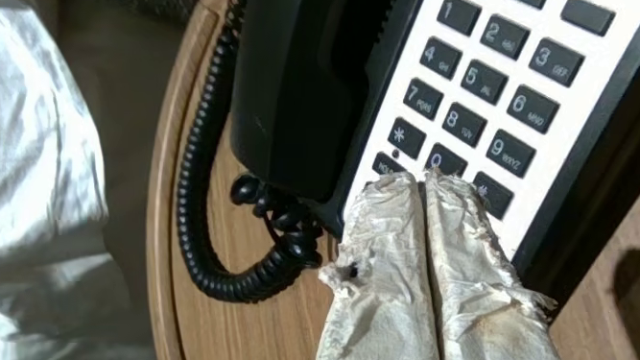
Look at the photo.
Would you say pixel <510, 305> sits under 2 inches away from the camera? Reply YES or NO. NO
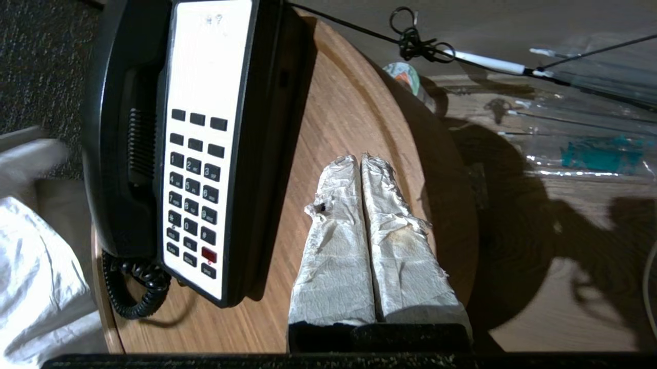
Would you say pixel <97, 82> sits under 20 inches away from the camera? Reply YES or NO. YES
